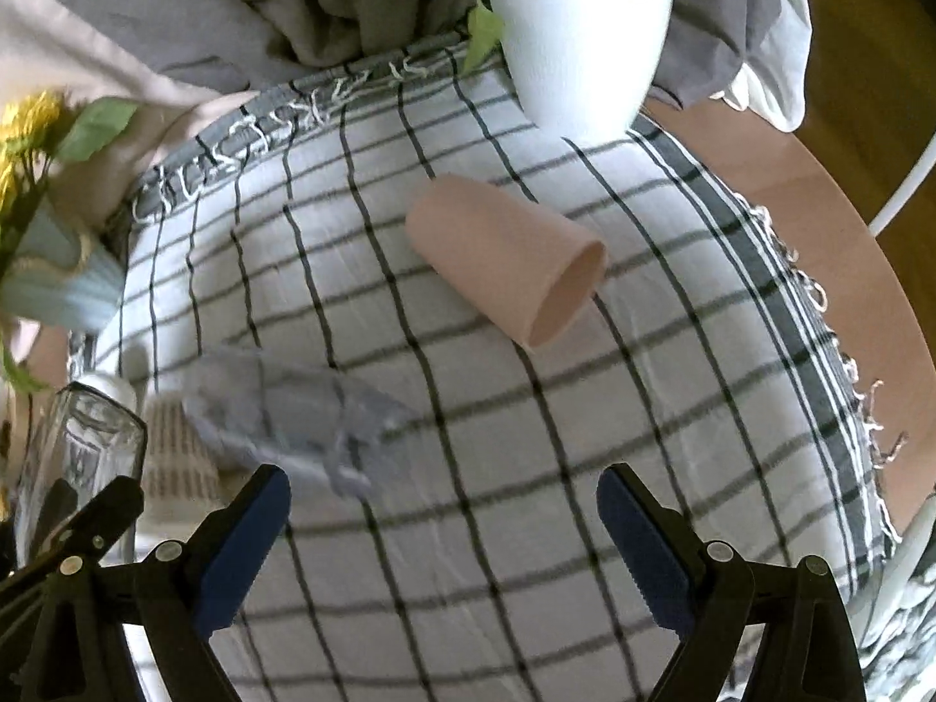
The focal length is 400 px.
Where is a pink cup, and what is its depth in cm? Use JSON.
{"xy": [501, 259], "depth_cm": 19.3}
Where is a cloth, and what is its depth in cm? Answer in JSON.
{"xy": [501, 429], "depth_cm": 22.7}
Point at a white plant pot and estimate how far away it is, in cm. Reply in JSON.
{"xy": [579, 43], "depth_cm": 19.4}
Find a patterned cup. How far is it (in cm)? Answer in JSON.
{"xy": [176, 468], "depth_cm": 19.9}
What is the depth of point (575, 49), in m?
0.200
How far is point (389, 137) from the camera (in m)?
0.333
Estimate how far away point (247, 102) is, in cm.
33.8
